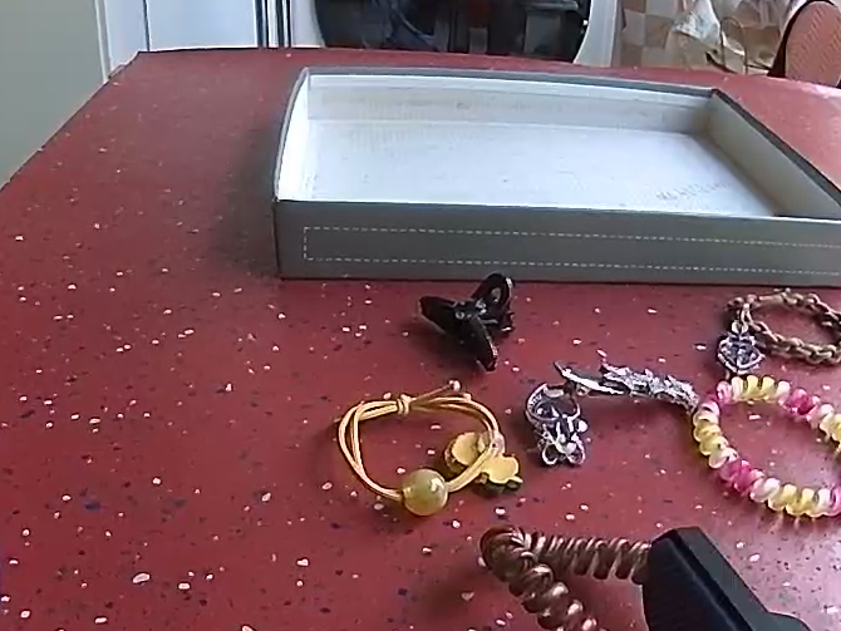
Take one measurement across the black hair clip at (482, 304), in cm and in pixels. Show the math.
Actual size ≈ 3.1 cm
Endpoints: (454, 338), (507, 277)
Size in the image = √((507 - 454)² + (338 - 277)²) = 81 px
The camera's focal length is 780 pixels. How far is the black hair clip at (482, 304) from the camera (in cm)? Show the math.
Depth = focal length × actual size / size in the image = 780 × 3.1 / 81 = 29.9 cm
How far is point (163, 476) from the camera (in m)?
0.239
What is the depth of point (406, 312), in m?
0.314
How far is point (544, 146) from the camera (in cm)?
46.1
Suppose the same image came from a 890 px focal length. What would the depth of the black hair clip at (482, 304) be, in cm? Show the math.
Depth = focal length × actual size / size in the image = 890 × 3.1 / 81 = 34.1 cm
